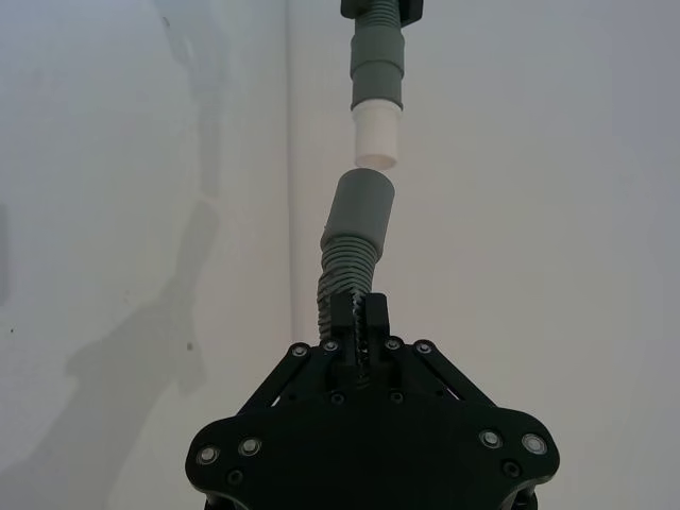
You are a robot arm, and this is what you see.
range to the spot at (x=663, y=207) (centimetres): 38.9
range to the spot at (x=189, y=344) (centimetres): 24.7
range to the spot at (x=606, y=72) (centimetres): 41.5
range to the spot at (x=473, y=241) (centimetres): 44.7
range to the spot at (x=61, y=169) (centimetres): 19.5
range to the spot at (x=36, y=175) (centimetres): 18.4
